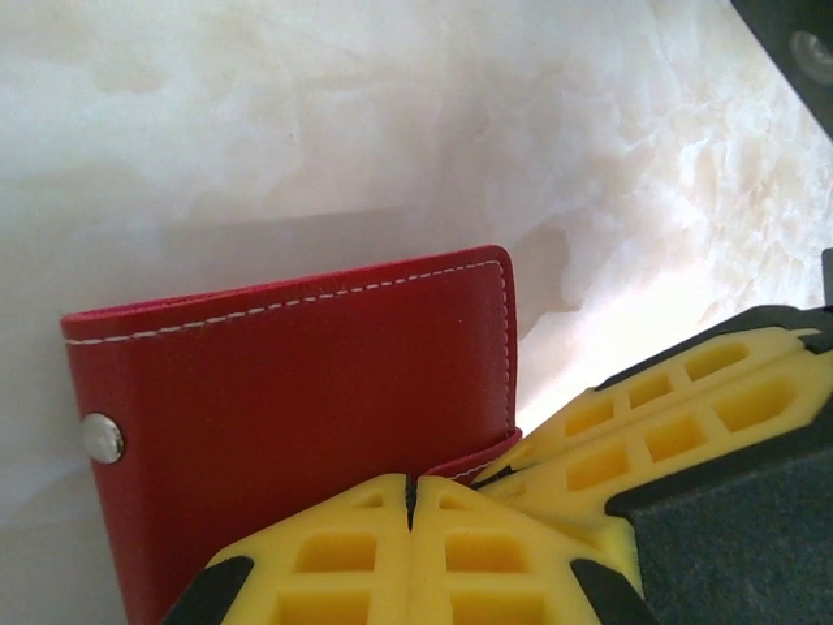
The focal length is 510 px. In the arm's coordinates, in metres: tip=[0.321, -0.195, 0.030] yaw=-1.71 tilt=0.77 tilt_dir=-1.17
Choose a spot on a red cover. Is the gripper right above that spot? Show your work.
Red cover: at (258, 400)
Spot straight below the gripper: (361, 476)
Offset right in the picture ≈ -0.029 m
Offset up in the picture ≈ 0.023 m
Picture right, in the arm's axes = (cos(yaw), sin(yaw)) = (cos(-1.71), sin(-1.71)) = (-0.139, -0.990)
Picture up, in the arm's axes = (-sin(yaw), cos(yaw)) = (0.990, -0.139)
Move = offset right · picture right + offset up · picture up = -0.029 · (-0.139, -0.990) + 0.023 · (0.990, -0.139) = (0.027, 0.026) m
New position = tip + move = (0.321, -0.195) + (0.027, 0.026) = (0.348, -0.169) m
Distance to move = √(0.027² + 0.026²) = 0.037 m
Lined up (within 0.02 m)? 0.037 ≥ 0.02, so no
